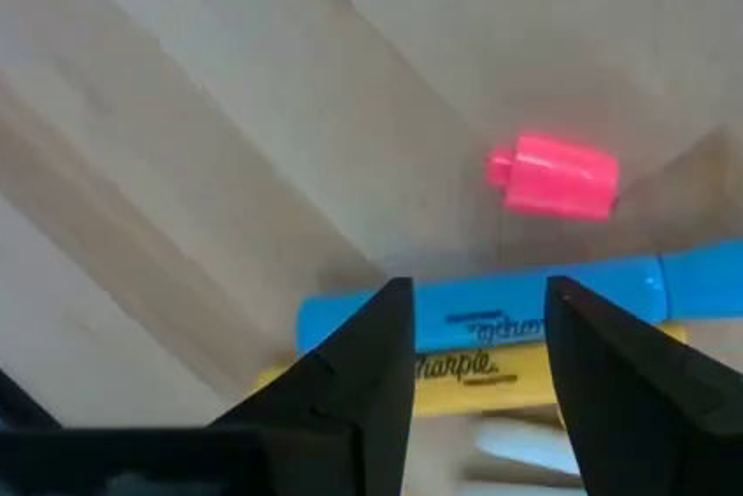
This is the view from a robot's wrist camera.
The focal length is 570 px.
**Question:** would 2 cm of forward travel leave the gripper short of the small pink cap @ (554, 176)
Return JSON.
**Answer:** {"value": true}

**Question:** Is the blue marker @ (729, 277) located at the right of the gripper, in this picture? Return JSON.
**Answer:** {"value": true}

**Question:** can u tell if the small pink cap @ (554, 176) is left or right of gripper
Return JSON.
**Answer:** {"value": "right"}

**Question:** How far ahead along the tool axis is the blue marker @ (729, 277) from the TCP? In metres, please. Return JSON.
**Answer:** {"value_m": 0.017}

